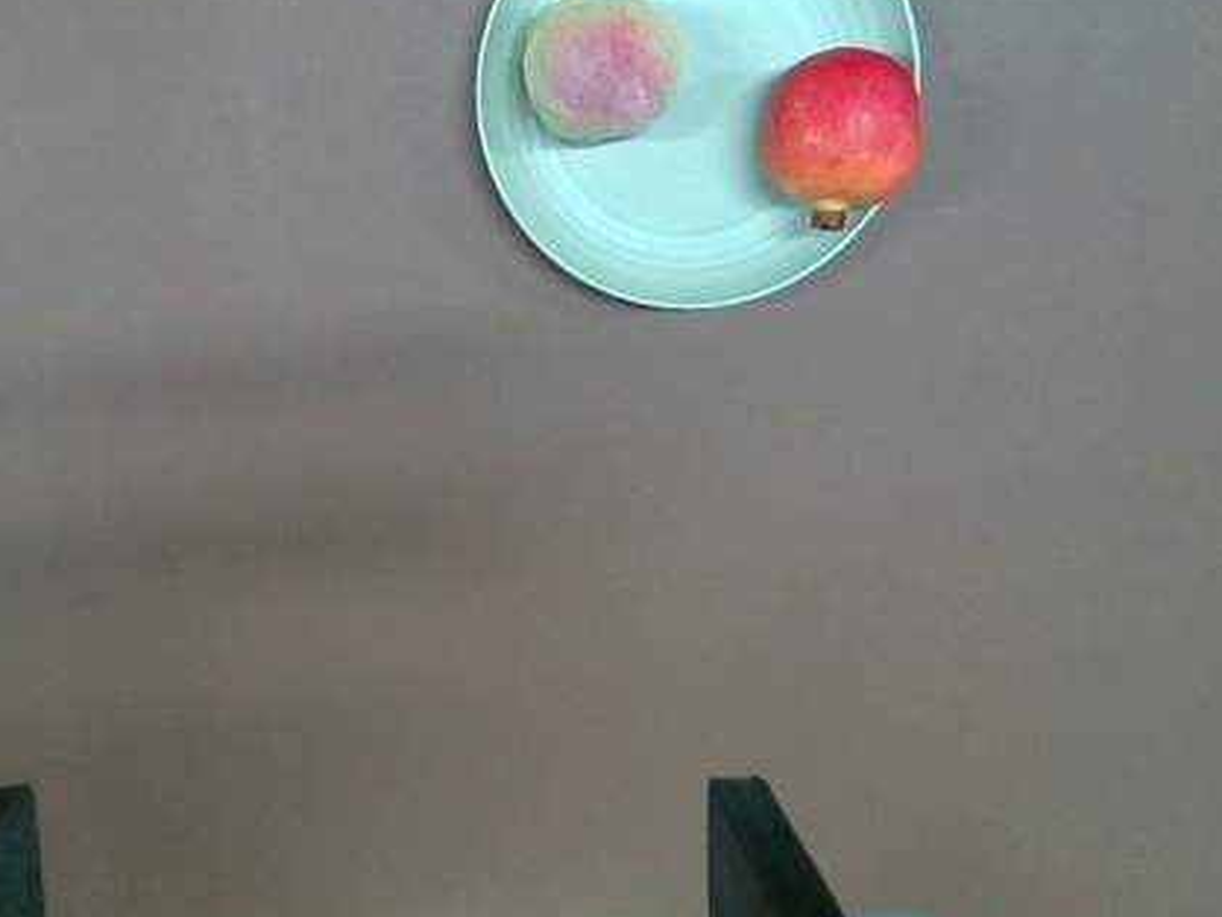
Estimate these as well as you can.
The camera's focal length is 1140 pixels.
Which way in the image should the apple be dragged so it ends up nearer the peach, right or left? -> left
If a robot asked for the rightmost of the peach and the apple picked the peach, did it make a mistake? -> yes
